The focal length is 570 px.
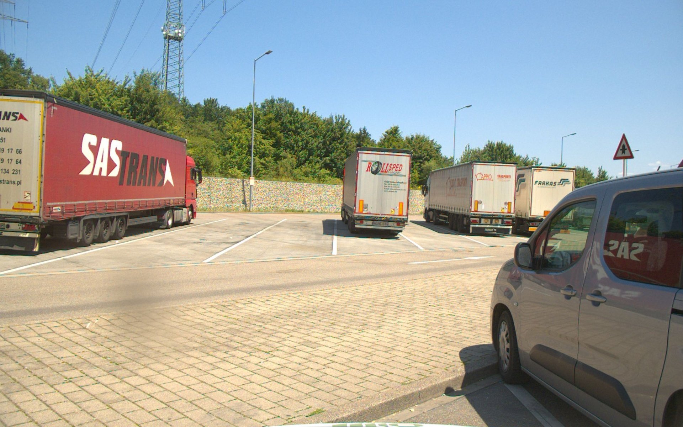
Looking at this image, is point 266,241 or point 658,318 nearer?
point 658,318

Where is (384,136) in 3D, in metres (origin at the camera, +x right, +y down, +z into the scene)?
(4.62, -8.67, 70.73)

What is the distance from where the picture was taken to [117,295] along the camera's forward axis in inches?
365

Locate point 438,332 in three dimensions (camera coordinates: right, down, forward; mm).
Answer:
(1059, 1362, 6694)

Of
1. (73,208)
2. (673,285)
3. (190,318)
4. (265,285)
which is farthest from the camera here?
(73,208)

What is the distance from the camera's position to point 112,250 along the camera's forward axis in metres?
17.0

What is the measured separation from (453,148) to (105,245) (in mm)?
55214

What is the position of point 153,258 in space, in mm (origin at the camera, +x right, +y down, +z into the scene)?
(-5319, 1262, 15778)

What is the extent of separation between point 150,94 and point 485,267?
35806mm

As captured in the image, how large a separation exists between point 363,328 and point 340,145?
2152 inches

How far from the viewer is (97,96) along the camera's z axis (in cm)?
4154

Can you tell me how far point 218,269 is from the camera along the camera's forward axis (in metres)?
13.9

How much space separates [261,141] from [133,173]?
32.9m

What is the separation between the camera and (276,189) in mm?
50935

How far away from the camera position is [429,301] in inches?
346

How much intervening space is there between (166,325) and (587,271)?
4675mm

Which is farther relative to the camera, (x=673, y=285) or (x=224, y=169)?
(x=224, y=169)

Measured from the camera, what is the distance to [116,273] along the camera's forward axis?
12687 millimetres

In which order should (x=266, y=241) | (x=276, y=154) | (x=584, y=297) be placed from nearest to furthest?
(x=584, y=297) → (x=266, y=241) → (x=276, y=154)

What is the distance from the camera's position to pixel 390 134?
7064cm

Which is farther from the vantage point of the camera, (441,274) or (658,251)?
(441,274)

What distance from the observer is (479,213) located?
32152 mm

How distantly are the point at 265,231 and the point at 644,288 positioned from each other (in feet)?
82.5
